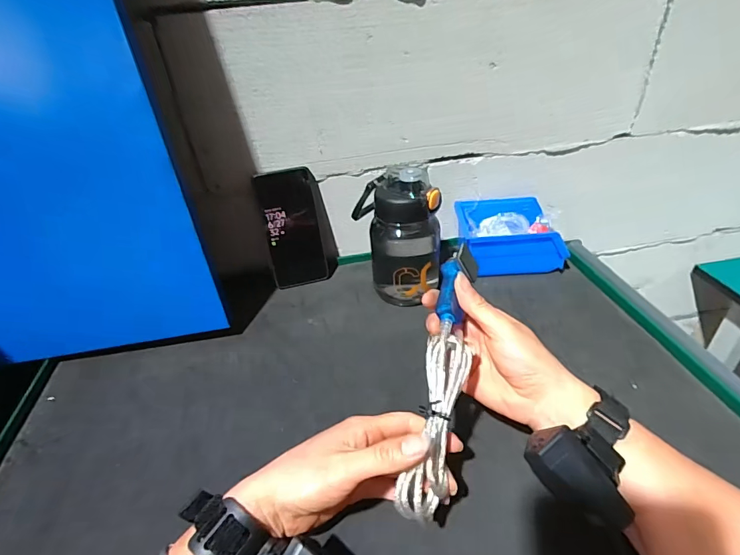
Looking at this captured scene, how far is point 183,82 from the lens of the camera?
475mm

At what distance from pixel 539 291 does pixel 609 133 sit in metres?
0.258

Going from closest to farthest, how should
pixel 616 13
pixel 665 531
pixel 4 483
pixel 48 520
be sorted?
1. pixel 665 531
2. pixel 48 520
3. pixel 4 483
4. pixel 616 13

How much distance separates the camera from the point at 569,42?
52.1cm

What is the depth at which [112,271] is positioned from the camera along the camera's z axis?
76.0cm

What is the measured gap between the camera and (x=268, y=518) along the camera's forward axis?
0.278m

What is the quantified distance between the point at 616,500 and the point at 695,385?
21.5 centimetres

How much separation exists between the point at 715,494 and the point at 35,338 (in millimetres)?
735

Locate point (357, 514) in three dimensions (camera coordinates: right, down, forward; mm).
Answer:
(-11, 194, 341)

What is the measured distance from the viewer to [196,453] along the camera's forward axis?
1.274ft

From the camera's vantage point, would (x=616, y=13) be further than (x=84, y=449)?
Yes

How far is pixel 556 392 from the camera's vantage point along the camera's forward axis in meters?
0.319

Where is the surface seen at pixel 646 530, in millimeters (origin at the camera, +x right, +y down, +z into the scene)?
(185, 170, 279)

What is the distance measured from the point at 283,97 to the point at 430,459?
422mm

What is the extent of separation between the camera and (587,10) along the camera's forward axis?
0.503m

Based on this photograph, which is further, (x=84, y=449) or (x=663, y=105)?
(x=663, y=105)

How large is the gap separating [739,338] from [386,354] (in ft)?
2.349

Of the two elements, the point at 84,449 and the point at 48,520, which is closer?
the point at 48,520

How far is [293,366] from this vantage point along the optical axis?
1.541ft

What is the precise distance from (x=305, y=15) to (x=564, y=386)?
0.449 m

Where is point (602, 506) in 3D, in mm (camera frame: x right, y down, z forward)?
(151, 149, 271)

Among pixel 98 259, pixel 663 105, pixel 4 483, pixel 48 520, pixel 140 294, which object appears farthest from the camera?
pixel 140 294

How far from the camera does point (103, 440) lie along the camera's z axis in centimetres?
41.7
